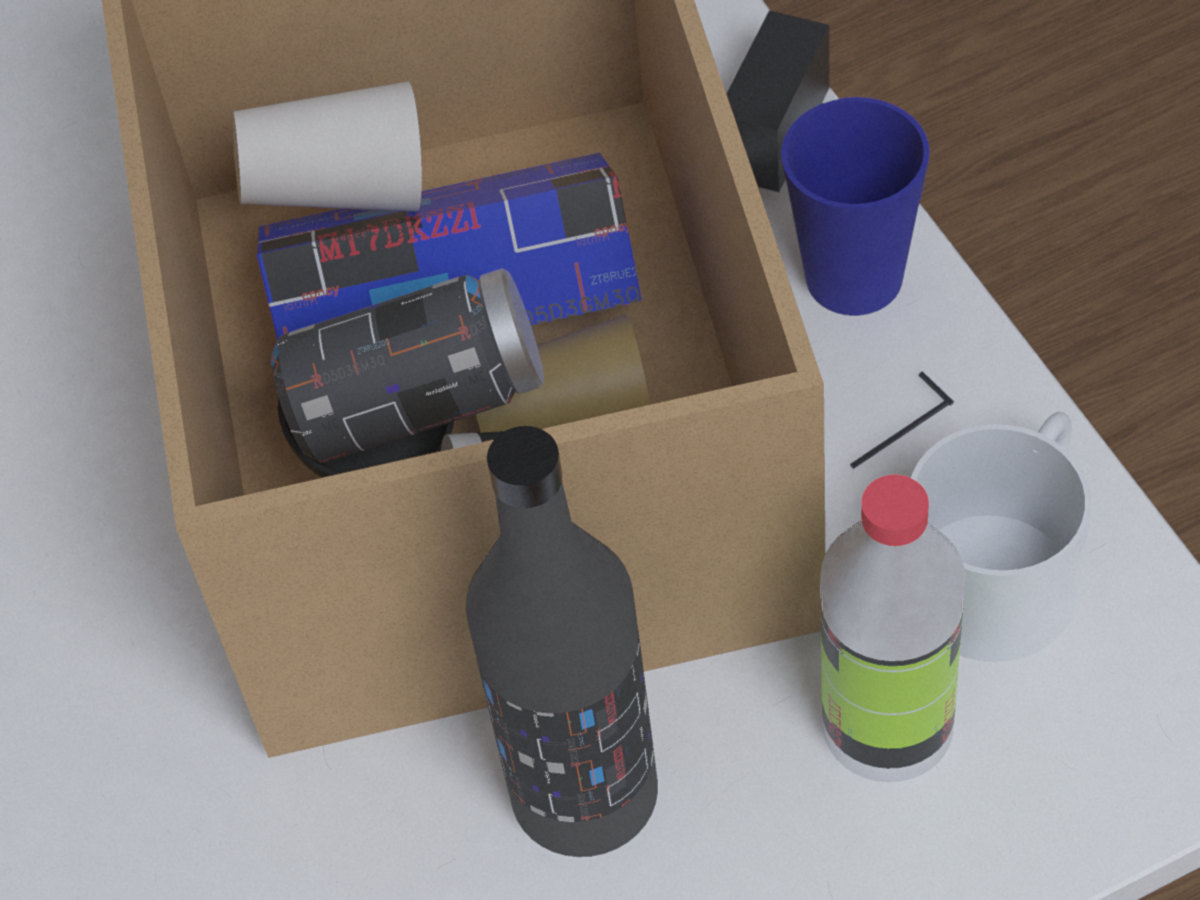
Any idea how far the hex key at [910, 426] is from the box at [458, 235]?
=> 0.27 metres.
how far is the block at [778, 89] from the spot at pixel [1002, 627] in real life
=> 0.37 metres.
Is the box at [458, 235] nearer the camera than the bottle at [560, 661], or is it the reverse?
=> The bottle.
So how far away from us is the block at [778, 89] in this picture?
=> 1.46 metres.
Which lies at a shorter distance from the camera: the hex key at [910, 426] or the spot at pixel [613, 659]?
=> The spot at pixel [613, 659].
